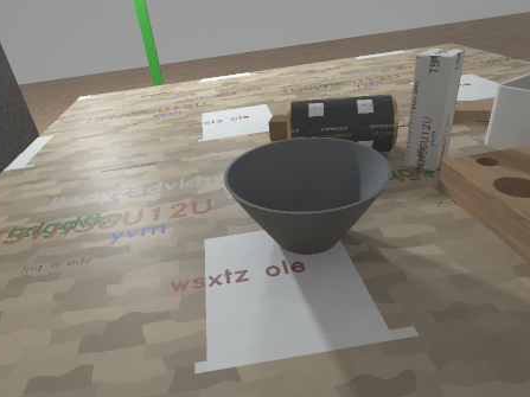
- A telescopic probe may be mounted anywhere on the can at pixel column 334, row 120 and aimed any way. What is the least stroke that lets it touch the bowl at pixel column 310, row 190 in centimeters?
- 7.9cm
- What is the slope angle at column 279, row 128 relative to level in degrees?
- 89°
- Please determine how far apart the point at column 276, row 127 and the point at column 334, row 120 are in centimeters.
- 10.6cm
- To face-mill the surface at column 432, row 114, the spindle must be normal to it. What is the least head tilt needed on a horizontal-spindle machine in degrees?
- 0°
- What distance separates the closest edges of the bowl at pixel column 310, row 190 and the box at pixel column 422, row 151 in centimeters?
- 10.2cm
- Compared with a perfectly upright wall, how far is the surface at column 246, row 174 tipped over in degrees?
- 29°
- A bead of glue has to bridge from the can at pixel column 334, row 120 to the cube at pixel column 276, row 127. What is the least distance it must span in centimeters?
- 0.9cm
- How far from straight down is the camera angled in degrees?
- 59°
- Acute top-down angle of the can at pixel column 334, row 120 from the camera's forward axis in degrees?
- 81°
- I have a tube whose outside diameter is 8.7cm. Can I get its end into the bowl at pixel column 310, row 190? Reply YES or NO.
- YES
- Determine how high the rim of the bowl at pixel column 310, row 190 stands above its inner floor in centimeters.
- 5.8cm
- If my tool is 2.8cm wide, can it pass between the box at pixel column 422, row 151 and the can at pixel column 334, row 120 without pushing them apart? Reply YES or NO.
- NO
